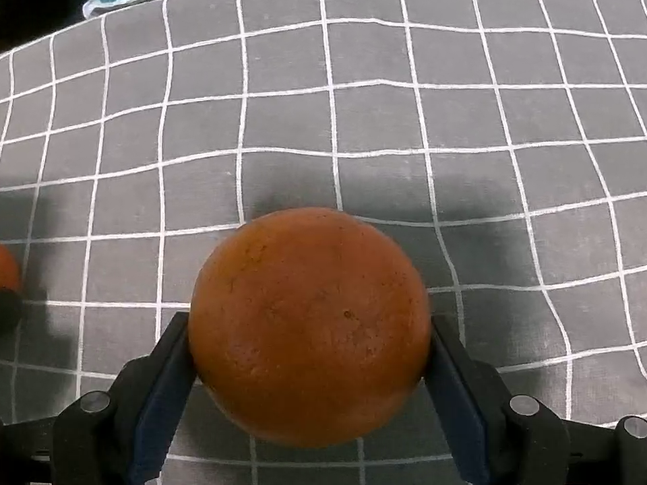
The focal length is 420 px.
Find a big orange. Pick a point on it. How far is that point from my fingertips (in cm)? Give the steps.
Where the fingertips would meet: at (312, 332), depth ≈ 12.9 cm
Big orange: at (310, 324), depth ≈ 8.7 cm
Ahead = object depth - fingertip depth = 8.7 - 12.9 = -4.2 cm
Right of the fingertips ≈ -0.1 cm
Down from the fingertips ≈ -1.4 cm
Distance = sqrt(ahead^2 + right^2 + down^2) = sqrt((-4.2)^2 + (-0.1)^2 + (-1.4)^2) = 4.4 cm
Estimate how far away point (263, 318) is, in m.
0.089
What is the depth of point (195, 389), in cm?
15.2
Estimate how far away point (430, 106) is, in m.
0.177
